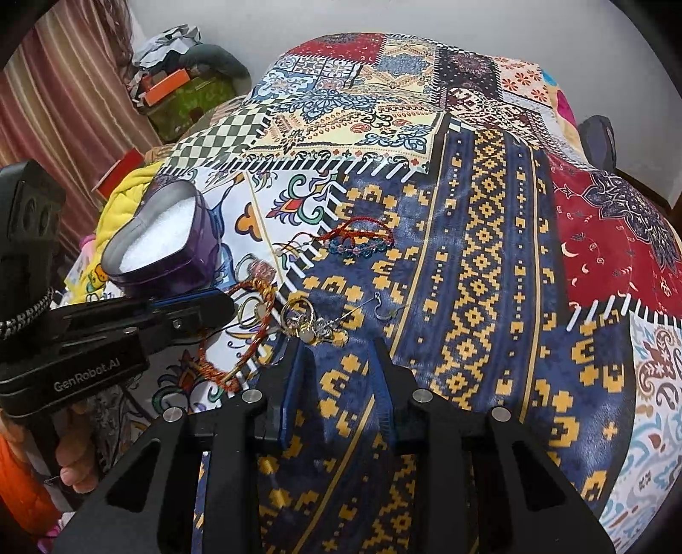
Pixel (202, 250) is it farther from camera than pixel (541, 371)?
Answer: Yes
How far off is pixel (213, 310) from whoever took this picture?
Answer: About 5.3 inches
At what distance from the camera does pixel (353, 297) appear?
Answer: About 5.3 inches
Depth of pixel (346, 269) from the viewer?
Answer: About 5.8 inches
